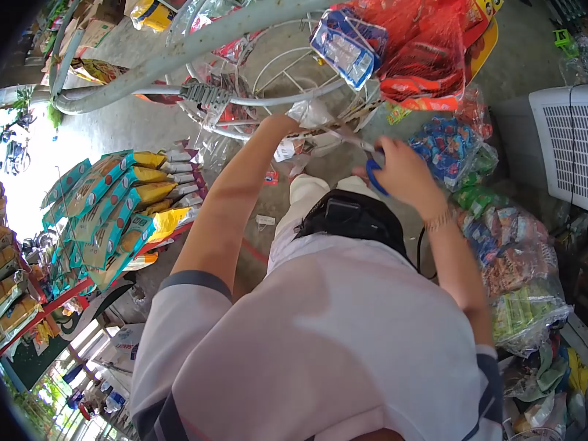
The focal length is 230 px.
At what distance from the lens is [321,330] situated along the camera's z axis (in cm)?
15.5

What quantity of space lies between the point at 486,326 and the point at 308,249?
31.9 cm

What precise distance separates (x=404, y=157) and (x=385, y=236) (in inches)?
5.53

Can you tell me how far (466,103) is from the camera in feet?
2.67

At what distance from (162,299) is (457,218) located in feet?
4.43

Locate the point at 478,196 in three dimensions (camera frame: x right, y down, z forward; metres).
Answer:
(0.976, -0.134, 0.903)

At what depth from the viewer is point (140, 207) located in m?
0.69

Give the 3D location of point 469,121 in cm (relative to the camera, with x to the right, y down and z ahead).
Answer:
(90.9, -53.8, 84.1)

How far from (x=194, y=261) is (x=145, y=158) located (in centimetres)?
73.5

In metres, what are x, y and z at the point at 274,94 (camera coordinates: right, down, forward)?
(-0.128, -0.728, 1.162)

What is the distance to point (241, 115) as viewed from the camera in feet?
2.44

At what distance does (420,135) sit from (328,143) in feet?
2.25

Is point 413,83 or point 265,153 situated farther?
point 265,153

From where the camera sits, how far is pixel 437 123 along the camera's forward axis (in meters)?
0.98

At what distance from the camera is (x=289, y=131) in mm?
403

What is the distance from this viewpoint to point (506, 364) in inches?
21.29

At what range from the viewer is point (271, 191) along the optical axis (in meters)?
1.36

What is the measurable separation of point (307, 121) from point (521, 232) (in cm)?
111.9

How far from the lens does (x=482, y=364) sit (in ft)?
0.52
